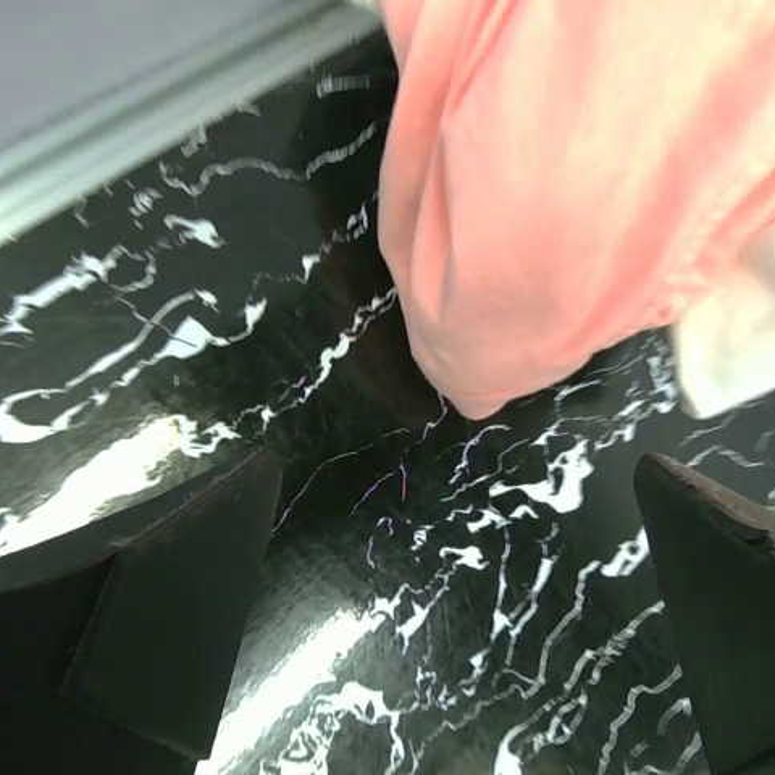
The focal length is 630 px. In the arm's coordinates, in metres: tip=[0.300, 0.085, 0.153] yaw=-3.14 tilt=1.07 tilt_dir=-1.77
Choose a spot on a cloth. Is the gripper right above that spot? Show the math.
Cloth: pixel (594, 157)
Where the gripper would land: (351, 486)
Error right in the picture ~ 0.038 m
Error up in the picture ~ 0.088 m
Picture right, in the arm's axes = (cos(yaw), sin(yaw)) = (cos(-3.14), sin(-3.14)) = (-1.000, -0.002)
Picture up, in the arm's axes = (-sin(yaw), cos(yaw)) = (0.002, -1.000)
Move = error right * picture right + error up * picture up = 0.038 * (-1.000, -0.002) + 0.088 * (0.002, -1.000) = (-0.038, -0.088) m
Goal = tip + move = (0.300, 0.085) + (-0.038, -0.088) = (0.262, -0.003) m
Length of the move = sqrt((-0.038)**2 + (-0.088)**2) = 0.096 m
Lined up (within 0.02 m)? 0.096 >= 0.02, so no
